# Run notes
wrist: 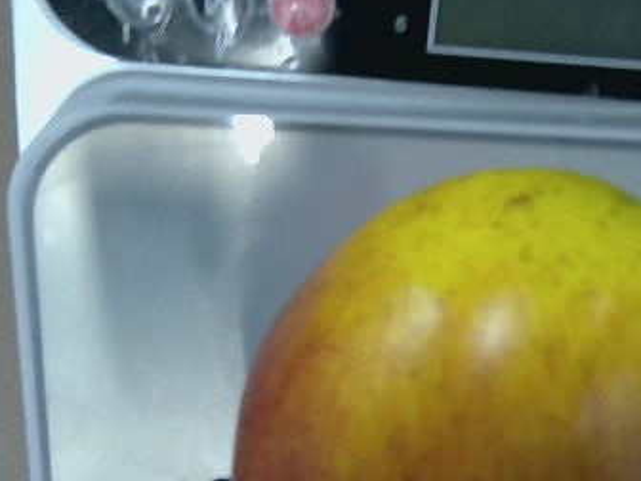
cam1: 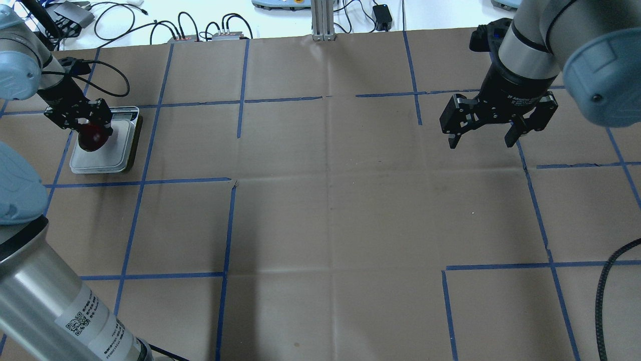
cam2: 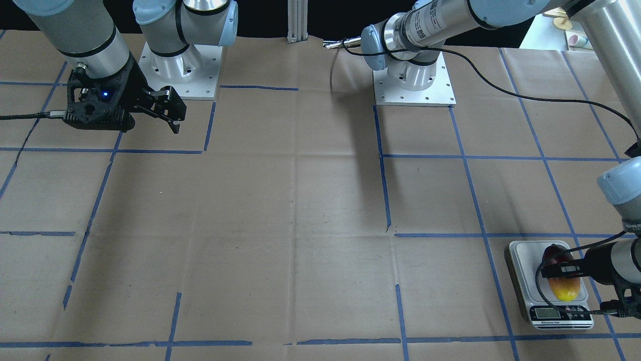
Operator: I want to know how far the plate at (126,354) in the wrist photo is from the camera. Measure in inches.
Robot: 7 inches.
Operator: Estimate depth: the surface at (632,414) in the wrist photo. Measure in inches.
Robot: 5 inches.
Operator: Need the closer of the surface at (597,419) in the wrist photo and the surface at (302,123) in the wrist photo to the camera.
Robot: The surface at (597,419) in the wrist photo.
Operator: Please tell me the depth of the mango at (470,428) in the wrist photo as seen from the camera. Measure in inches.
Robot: 4 inches.
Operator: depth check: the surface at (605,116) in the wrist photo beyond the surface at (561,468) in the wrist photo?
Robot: Yes.
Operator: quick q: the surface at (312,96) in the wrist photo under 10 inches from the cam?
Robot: Yes.
